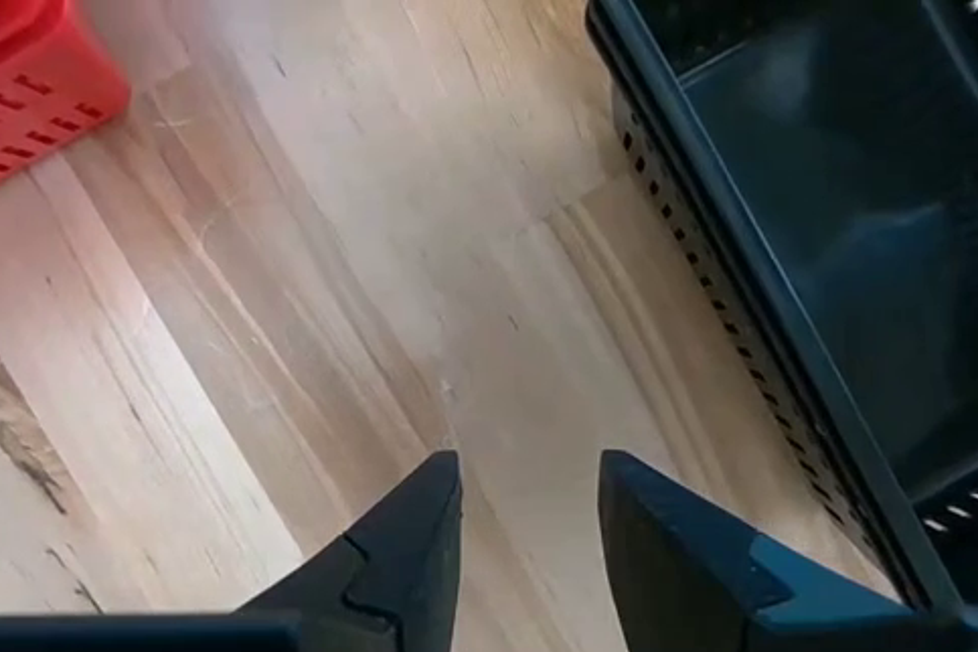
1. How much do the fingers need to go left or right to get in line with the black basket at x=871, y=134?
Right by 101 millimeters.
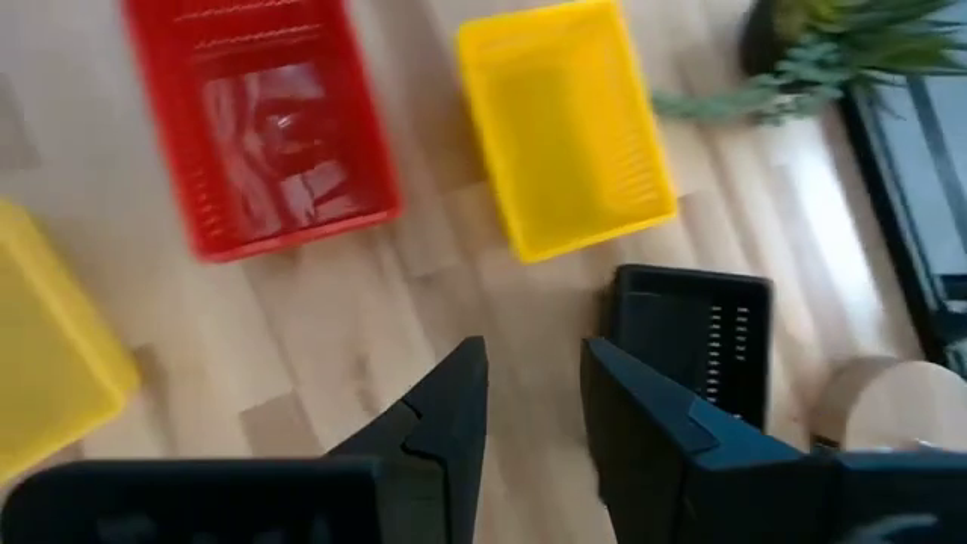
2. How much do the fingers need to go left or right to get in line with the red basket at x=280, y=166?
Left by 157 millimeters.
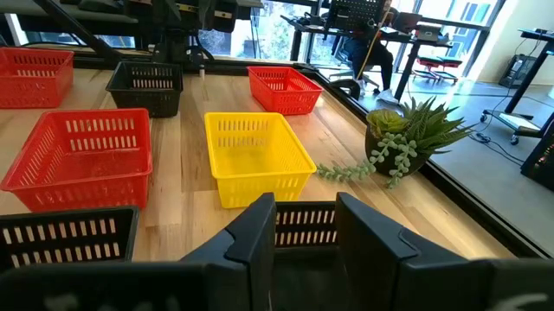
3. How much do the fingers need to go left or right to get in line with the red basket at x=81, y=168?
Left by 260 millimeters.
